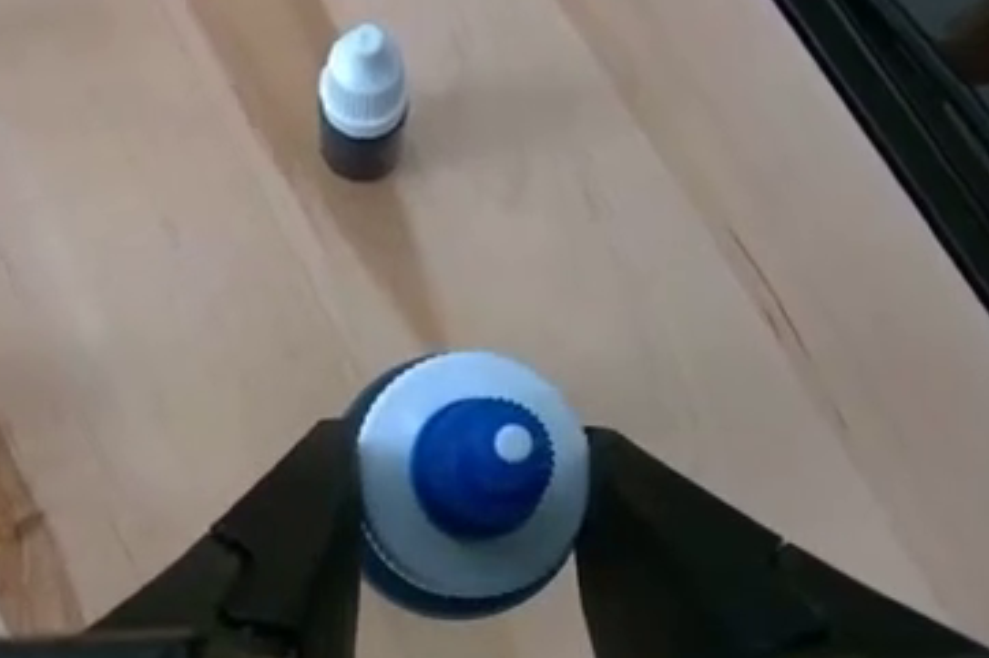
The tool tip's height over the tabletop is 81 millimeters.
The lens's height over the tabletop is 191 millimeters.
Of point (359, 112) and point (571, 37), point (359, 112) is higher.
